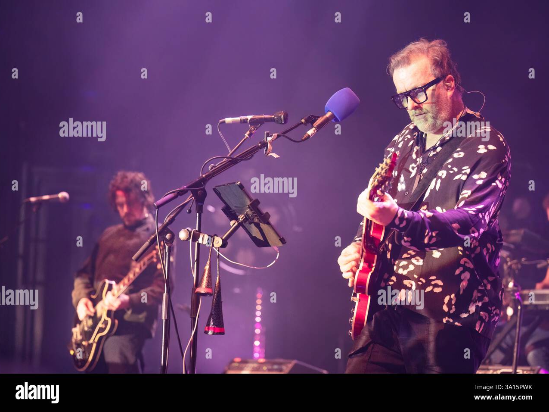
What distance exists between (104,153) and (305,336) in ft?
8.70

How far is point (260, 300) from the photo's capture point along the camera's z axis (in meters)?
5.31

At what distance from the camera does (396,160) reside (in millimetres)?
2520

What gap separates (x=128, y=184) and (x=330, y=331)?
2.32 metres

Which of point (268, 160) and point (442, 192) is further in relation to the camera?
point (268, 160)

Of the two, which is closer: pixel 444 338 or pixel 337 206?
pixel 444 338

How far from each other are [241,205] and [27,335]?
3.74 metres

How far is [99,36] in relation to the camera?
515 cm

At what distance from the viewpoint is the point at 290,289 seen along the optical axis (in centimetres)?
527

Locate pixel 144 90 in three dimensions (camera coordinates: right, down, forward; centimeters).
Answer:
(-126, -112, 525)

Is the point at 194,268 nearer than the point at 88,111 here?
Yes

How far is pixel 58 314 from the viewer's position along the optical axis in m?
5.35

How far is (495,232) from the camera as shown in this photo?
7.44 ft

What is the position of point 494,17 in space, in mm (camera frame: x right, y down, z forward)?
(1902, -1625, 4698)

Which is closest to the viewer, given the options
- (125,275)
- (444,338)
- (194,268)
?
(444,338)

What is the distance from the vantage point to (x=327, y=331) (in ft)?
16.9

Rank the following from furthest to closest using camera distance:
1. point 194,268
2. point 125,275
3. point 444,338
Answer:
point 125,275 > point 194,268 > point 444,338

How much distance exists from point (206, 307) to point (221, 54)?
250cm

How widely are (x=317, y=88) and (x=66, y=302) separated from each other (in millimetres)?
3239

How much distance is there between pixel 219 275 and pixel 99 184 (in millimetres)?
3351

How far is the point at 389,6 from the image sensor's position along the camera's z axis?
15.9 feet

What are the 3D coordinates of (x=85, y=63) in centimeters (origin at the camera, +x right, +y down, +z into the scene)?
(-180, -136, 518)

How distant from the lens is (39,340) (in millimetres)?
5161
